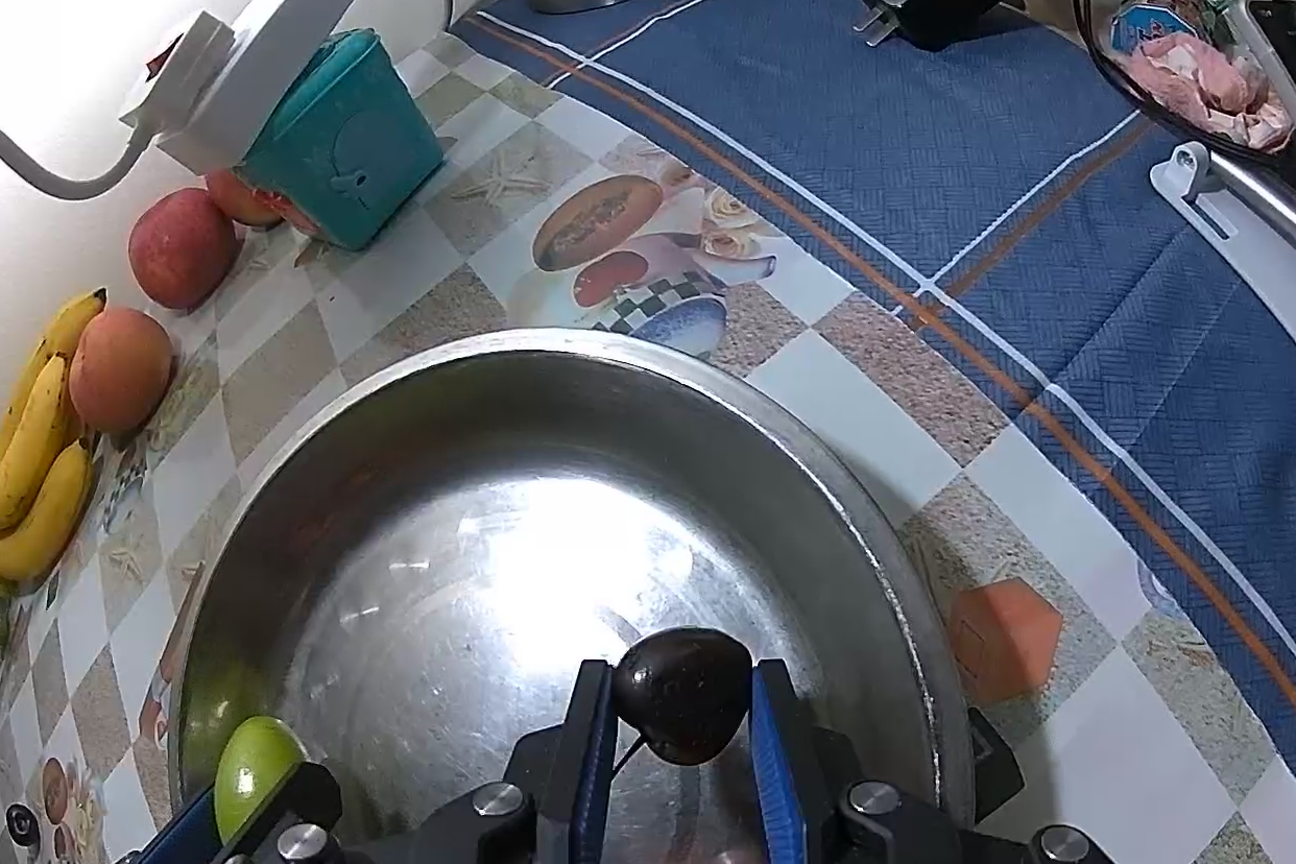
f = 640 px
<question>Can you measure the dark fruit at (680, 690) to the teal box at (344, 143)? Report lengths in inches.</question>
<answer>10.3</answer>
<question>how wide the dark fruit at (680, 690) is? Report lengths in inches.</question>
<answer>1.0</answer>
<question>For this image, determine the depth of the green fruit at (263, 746). Report lengths in inches.</question>
<answer>5.8</answer>
<question>The steel bowl at (507, 506) and the green fruit at (263, 746): distance? Report lengths in inches.</question>
<answer>4.1</answer>
<question>Depth of the dark fruit at (680, 690) from the viewer? Report lengths in inches.</question>
<answer>4.4</answer>
